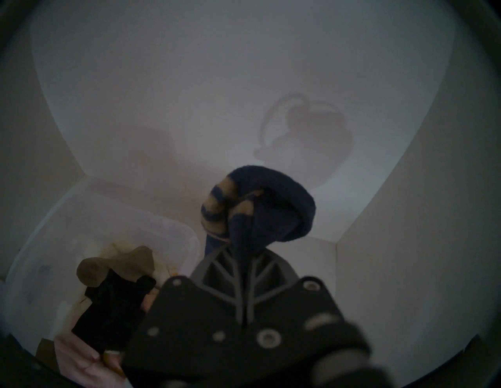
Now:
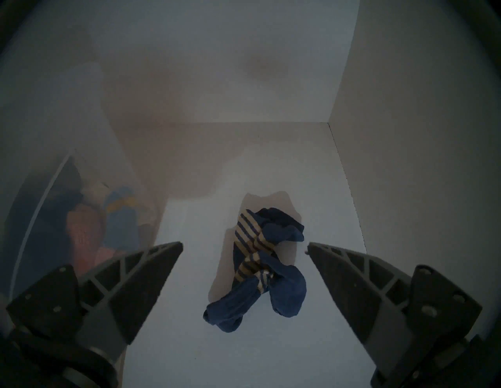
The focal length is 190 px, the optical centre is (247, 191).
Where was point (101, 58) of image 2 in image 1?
[180, 162]
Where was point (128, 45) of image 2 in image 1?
[204, 164]
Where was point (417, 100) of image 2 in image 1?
[383, 293]
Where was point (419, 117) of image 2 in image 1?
[380, 303]
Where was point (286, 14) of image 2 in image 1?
[323, 182]
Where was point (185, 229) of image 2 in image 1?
hidden
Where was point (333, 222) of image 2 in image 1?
hidden
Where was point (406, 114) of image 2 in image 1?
[376, 294]
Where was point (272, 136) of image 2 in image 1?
[292, 247]
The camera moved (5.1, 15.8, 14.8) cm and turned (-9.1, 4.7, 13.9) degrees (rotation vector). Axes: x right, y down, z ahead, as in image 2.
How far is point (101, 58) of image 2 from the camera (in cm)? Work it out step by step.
Match in image 1: (180, 162)
Lens distortion: too large to triangulate
Estimated depth ≈ 30.0 cm
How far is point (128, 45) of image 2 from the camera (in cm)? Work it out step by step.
Match in image 1: (204, 164)
Lens distortion: too large to triangulate
Estimated depth ≈ 28.9 cm
